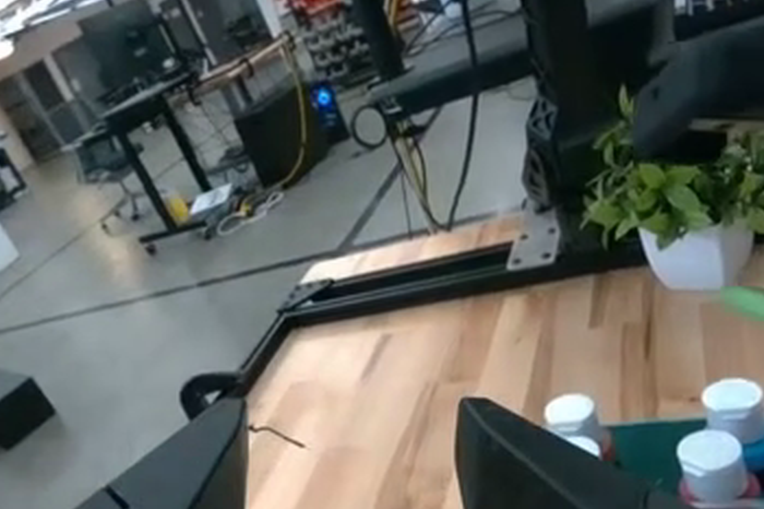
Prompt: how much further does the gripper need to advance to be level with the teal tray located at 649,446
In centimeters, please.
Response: 26.4 cm

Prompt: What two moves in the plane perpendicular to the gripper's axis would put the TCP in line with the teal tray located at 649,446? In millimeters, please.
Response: Right by 200 mm, then down by 166 mm

